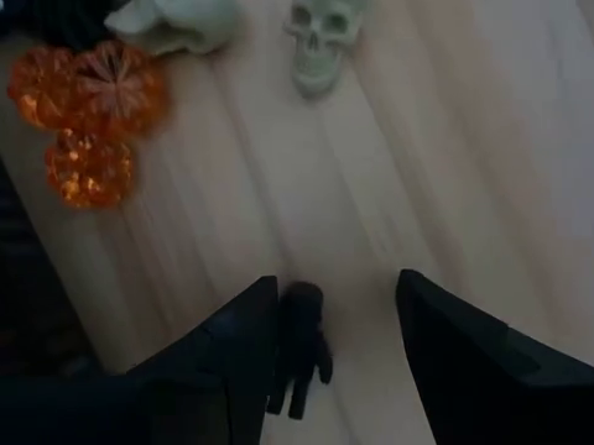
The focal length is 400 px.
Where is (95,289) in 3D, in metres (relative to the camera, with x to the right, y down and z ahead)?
(-0.061, 0.020, 0.121)

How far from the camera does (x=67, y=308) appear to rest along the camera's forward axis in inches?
4.59

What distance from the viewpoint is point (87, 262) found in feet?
0.397

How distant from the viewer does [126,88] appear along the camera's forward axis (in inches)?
4.22

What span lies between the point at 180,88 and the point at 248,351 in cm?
7.9

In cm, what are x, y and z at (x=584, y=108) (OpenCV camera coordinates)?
(7.4, -2.9, 10.2)

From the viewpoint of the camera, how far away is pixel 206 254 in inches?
4.57

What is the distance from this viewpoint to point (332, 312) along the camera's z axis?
11.2 centimetres

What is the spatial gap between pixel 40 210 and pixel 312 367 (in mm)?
94

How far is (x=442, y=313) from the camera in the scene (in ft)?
0.263

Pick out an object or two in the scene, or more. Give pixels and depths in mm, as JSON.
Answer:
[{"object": "small black trinket", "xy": [301, 346], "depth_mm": 109}]

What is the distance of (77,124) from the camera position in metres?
0.111

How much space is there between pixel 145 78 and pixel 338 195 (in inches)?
2.40

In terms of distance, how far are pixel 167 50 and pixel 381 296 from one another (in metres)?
0.090

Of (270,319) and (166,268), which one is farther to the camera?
(166,268)

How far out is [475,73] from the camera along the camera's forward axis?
0.105 metres
